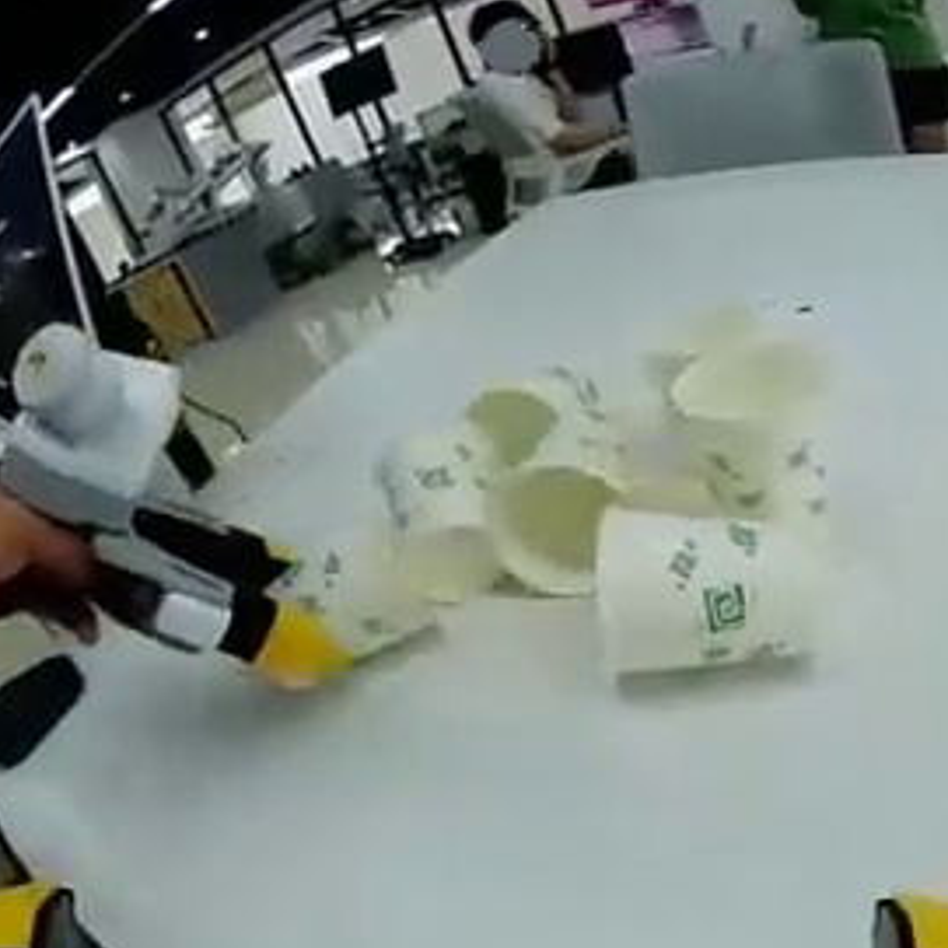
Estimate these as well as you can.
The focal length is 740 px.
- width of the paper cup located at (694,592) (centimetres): 5.6
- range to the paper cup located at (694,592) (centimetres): 26.3
